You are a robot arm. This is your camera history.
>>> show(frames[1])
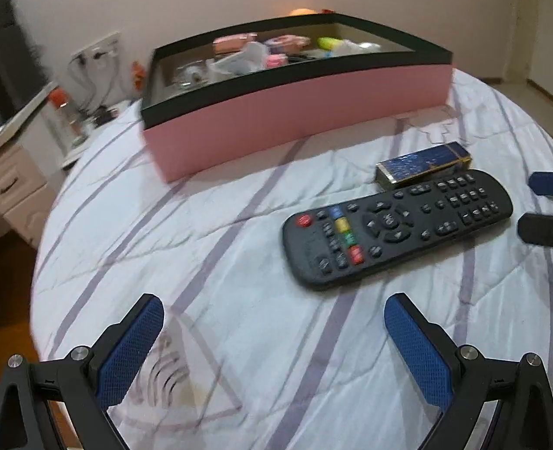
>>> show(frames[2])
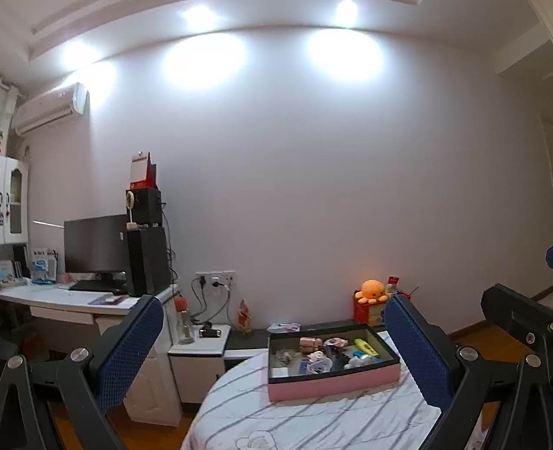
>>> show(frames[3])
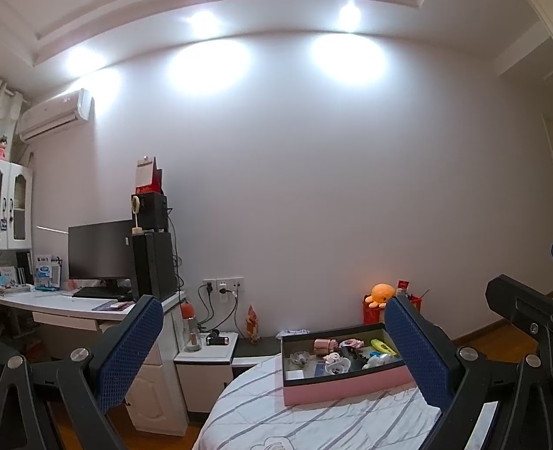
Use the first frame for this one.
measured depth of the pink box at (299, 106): 177 mm.
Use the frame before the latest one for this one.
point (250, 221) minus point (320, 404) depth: 1197 mm.
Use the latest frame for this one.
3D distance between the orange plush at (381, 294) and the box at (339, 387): 1114 mm.
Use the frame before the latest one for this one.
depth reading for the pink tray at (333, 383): 466 mm.
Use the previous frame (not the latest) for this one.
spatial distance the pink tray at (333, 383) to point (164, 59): 2173 mm.
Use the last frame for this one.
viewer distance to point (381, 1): 1339 mm.
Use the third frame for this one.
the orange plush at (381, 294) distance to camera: 1425 mm.
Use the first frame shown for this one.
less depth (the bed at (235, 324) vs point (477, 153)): The bed at (235, 324).
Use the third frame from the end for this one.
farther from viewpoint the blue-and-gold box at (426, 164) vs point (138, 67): Point (138, 67).
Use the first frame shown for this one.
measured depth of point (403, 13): 1169 mm.
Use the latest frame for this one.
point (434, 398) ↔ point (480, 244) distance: 2232 mm.
